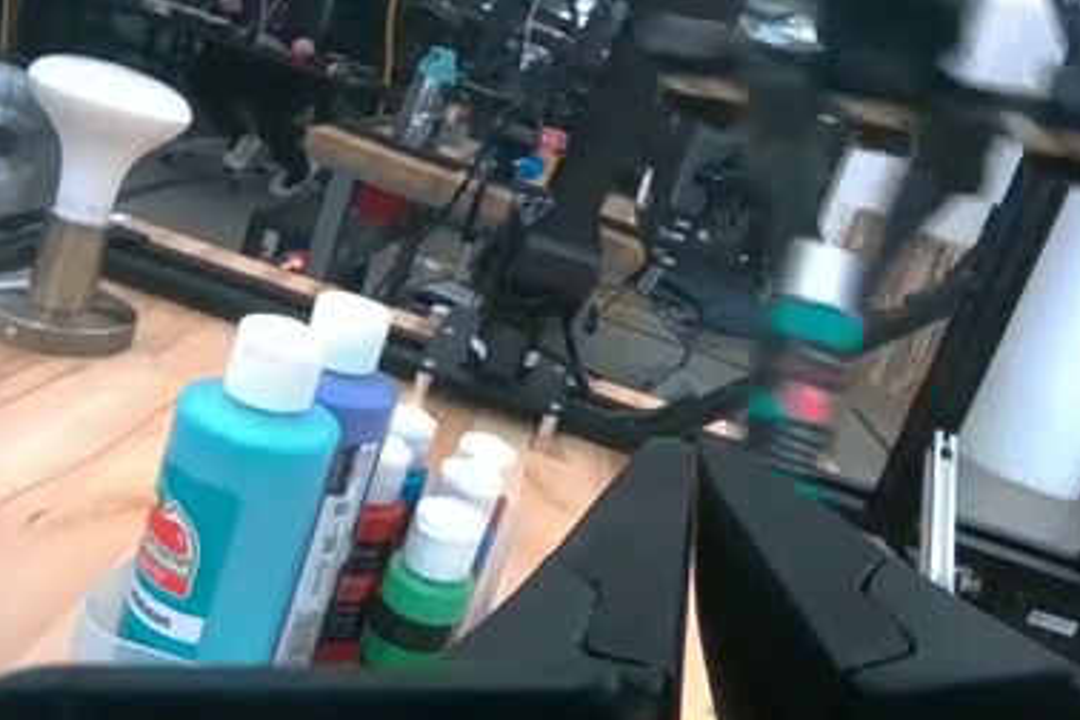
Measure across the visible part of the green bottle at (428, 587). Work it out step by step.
Physical span ≈ 3.4 cm
Edges: (386, 572), (467, 602)
Span in the image = √((467 - 386)² + (602 - 572)²) = 86 px
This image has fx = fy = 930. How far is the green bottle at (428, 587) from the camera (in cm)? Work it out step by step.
Distance = focal length · physical span / span in the image = 930 · 3.4 / 86 = 36.8 cm
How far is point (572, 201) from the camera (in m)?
0.710
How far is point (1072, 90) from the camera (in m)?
0.320
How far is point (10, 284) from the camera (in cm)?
61.1
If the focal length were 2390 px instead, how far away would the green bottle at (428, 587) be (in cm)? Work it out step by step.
Distance = focal length · physical span / span in the image = 2390 · 3.4 / 86 = 94.5 cm
